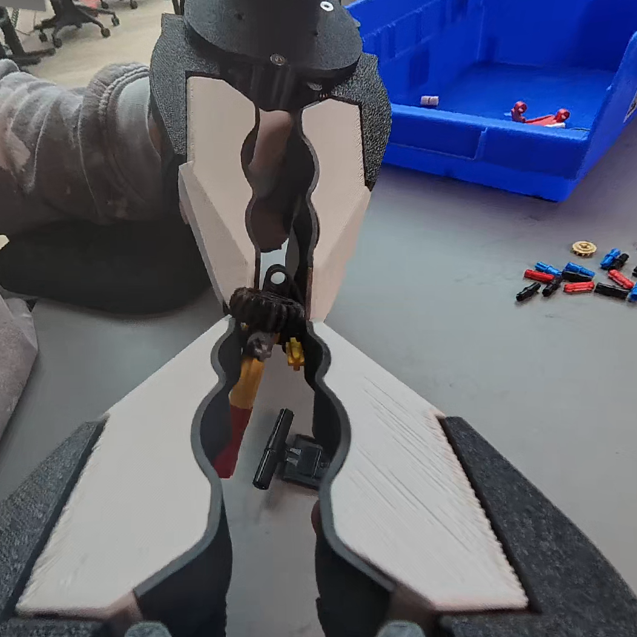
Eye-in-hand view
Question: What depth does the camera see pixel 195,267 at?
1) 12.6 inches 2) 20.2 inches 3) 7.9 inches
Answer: 1

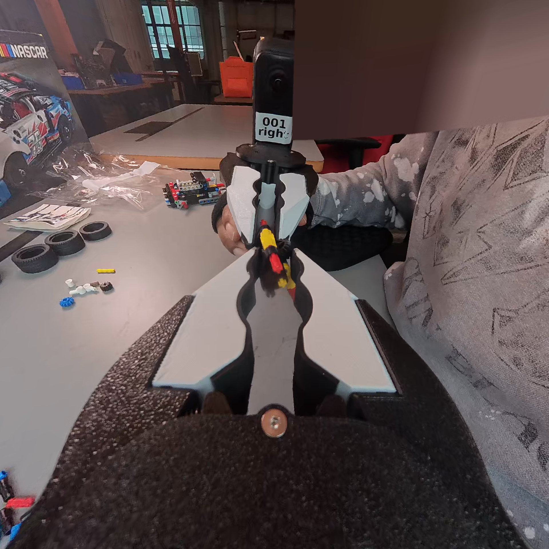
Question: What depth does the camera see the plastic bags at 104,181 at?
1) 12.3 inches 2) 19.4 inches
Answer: 2

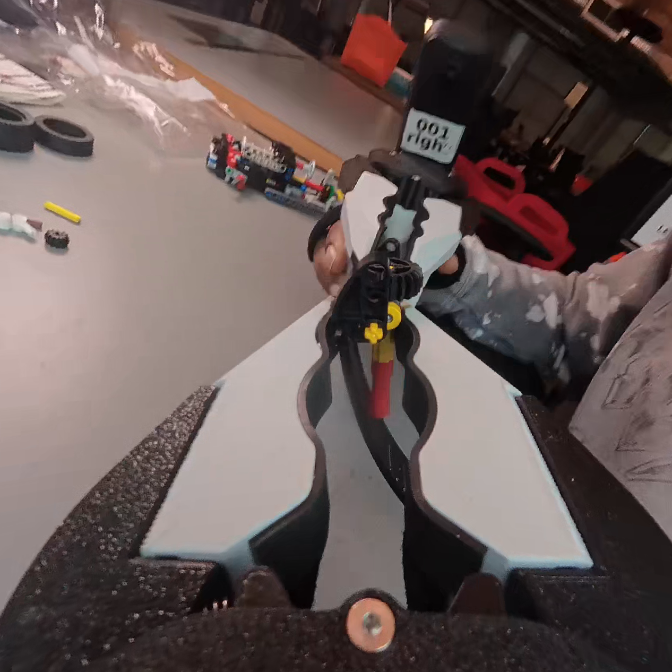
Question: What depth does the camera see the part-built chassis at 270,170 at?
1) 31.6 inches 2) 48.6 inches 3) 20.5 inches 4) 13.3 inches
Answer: 3

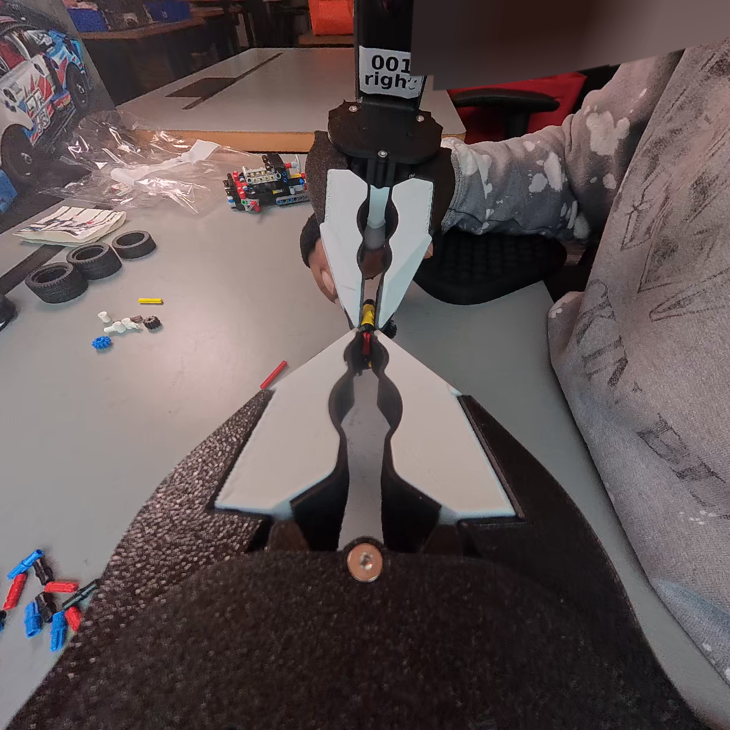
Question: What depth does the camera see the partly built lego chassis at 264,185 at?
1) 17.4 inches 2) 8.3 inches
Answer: 1

